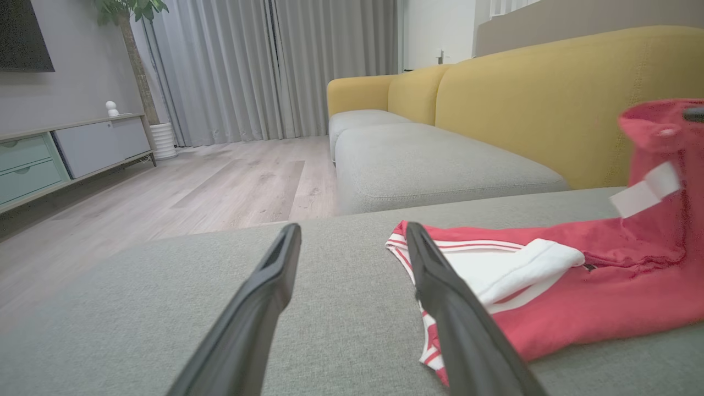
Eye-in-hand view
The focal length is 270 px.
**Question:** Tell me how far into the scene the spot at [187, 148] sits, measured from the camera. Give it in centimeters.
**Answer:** 328.1 cm.

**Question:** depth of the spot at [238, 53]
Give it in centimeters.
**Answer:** 311.9 cm.

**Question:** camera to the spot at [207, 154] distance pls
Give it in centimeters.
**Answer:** 287.2 cm.

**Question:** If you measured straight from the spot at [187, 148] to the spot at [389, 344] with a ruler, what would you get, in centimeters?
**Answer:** 380.4 cm.

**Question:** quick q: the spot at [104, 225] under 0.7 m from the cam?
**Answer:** No.

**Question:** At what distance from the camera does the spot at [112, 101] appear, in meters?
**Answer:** 2.411 m.

